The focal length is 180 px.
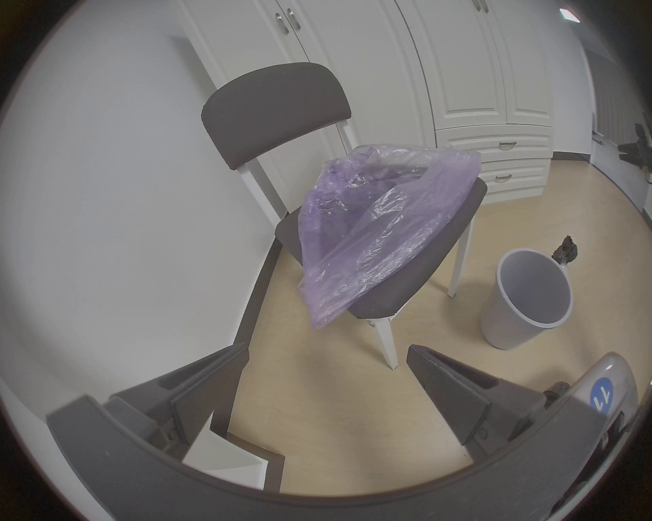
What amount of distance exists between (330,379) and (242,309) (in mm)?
503

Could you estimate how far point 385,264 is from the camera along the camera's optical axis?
0.184 metres

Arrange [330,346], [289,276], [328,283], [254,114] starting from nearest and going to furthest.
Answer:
1. [328,283]
2. [254,114]
3. [330,346]
4. [289,276]

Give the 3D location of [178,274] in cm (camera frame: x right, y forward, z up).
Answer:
(-52.0, 50.9, -4.6)

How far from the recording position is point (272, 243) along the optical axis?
1104 millimetres

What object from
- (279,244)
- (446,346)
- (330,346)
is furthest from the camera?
(279,244)

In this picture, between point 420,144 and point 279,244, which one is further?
point 279,244

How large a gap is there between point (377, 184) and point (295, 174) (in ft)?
1.914

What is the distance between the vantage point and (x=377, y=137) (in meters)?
0.626

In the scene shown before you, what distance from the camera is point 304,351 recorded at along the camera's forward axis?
636mm

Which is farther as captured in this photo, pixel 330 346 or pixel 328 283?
pixel 330 346

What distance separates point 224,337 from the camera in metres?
0.636

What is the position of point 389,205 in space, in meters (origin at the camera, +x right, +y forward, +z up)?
(0.082, 0.212, 0.072)

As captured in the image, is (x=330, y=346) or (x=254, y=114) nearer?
(x=254, y=114)

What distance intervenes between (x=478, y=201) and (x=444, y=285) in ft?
1.431

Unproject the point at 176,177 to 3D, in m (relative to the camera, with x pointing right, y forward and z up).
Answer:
(-0.591, 0.523, 0.333)

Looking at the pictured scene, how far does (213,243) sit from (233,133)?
51.1 centimetres

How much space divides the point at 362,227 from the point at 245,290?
0.763m

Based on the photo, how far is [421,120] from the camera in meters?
0.539

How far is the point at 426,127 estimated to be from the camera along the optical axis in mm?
556

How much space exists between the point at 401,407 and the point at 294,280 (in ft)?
2.439

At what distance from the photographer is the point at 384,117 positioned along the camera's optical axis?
1.837 ft

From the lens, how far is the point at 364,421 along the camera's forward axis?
399mm
